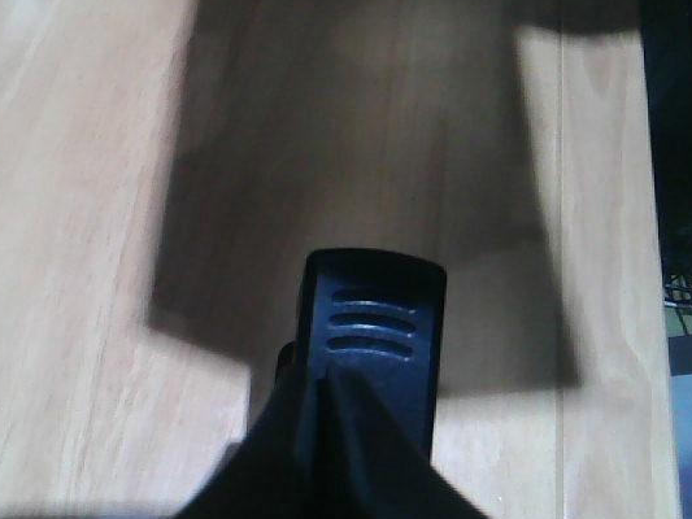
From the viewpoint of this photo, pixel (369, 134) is 255 mm away.
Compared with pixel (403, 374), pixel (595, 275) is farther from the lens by 105 mm.
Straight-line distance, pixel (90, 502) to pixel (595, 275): 187 mm.
